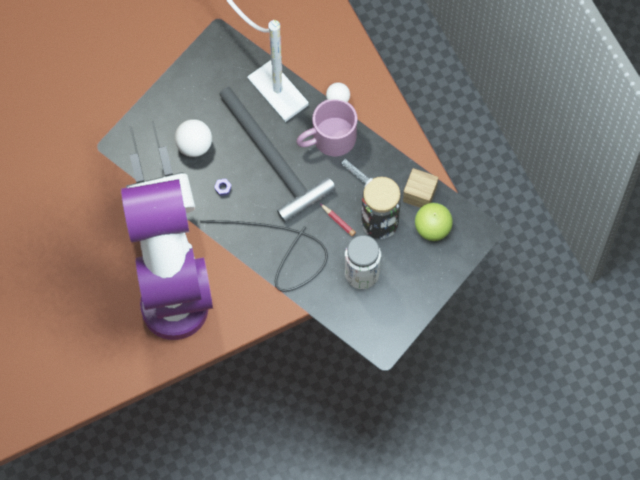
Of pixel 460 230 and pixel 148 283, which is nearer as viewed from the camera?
pixel 148 283

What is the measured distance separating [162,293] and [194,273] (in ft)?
0.208

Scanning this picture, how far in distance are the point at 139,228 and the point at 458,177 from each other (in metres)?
1.205

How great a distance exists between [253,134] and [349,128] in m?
0.177

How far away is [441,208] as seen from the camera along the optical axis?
136.90 inches

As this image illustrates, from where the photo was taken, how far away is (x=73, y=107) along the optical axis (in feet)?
11.856

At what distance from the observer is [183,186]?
3425 millimetres

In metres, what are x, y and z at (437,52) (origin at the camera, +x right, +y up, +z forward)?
(0.260, 0.416, 4.356)

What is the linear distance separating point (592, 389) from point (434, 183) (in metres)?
0.790

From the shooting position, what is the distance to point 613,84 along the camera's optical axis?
3483mm

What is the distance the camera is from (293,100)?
3600 millimetres

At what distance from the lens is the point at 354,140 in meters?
3.565

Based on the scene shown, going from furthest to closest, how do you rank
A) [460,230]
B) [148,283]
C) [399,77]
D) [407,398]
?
[399,77]
[407,398]
[460,230]
[148,283]

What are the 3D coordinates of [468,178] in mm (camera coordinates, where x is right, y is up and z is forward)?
(321, 133, 4247)

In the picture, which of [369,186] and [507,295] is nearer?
[369,186]

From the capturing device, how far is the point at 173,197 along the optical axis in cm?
320.4

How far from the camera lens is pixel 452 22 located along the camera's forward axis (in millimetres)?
4270

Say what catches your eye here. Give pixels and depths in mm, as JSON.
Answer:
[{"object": "jar", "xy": [362, 262], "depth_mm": 3372}]
